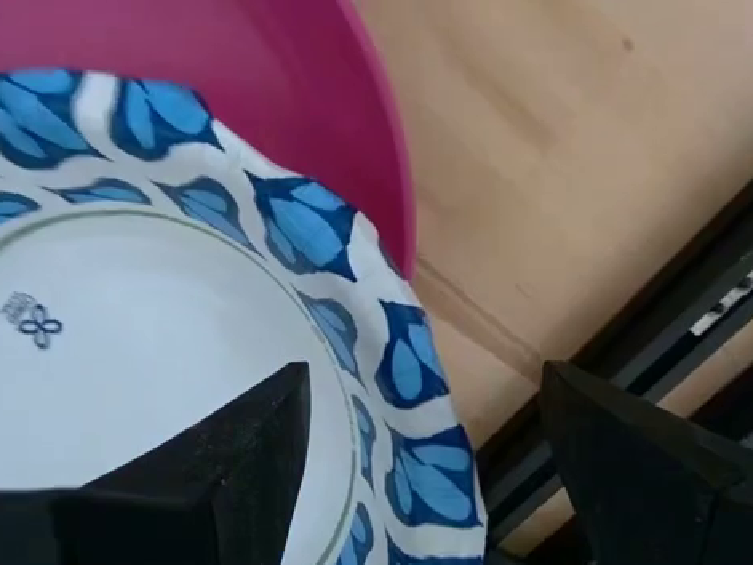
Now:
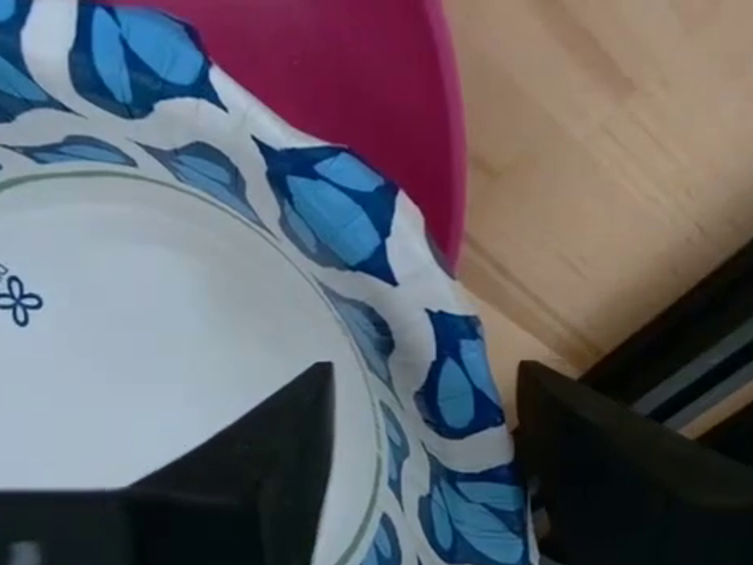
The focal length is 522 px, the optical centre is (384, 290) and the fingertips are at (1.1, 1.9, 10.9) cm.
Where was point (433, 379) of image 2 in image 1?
[388, 359]
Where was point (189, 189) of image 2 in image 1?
[193, 222]
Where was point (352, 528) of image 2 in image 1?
[331, 527]
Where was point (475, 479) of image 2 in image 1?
[427, 443]
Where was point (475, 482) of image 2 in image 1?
[427, 446]
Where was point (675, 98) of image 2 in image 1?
[586, 148]
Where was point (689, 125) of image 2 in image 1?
[601, 168]
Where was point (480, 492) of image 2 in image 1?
[431, 454]
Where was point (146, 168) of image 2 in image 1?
[158, 205]
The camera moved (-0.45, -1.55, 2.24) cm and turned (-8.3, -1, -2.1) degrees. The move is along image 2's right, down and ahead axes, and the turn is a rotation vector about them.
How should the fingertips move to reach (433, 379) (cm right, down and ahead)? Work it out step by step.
In image 1: (388, 359)
Lens distortion: small
Without the rotation = (388, 359) rotated by (8.3, 1, 2.1) degrees = (396, 283)
Parallax in y = 283 - 379 = -96 px
Pixels from centre = 283 - 290 = -7 px
Depth = (focal length * move down - pixels from centre * move ahead) / parallax = (522 * (-1.55) - (-7) * 2.24) / (-96) = (-809.1 - (-15.68)) / (-96) = -793.42 / (-96) = 8.3 cm
Right of the camera = (x - centre x) * depth / focal length = (433 - 384) * 8.3 / 522 = 0.8 cm
Down from the camera = (y - centre y) * depth / focal length = (379 - 290) * 8.3 / 522 = 1.4 cm
Offset = (right, down, depth) - fingertips = (0.8, 1.4, 8.3) - (1.1, 1.9, 10.9) = (-0.3, -0.5, -2.6) cm
Is that point where the fingertips would close? maybe
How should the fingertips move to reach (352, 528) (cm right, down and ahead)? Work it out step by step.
In image 1: (331, 527)
Lens distortion: small
Without the rotation = (331, 527) rotated by (8.3, 1, 2.1) degrees = (336, 439)
Parallax in y = 439 - 528 = -89 px
Pixels from centre = 439 - 290 = 149 px
Depth = (focal length * move down - pixels from centre * move ahead) / parallax = (522 * (-1.55) - 149 * 2.24) / (-89) = (-809.1 - 333.76) / (-89) = -1142.86 / (-89) = 12.8 cm
Right of the camera = (x - centre x) * depth / focal length = (352 - 384) * 12.8 / 522 = -0.8 cm
Down from the camera = (y - centre y) * depth / focal length = (528 - 290) * 12.8 / 522 = 5.8 cm
Offset = (right, down, depth) - fingertips = (-0.8, 5.8, 12.8) - (1.1, 1.9, 10.9) = (-1.9, 3.9, 1.9) cm
Is that point where the fingertips would close? no
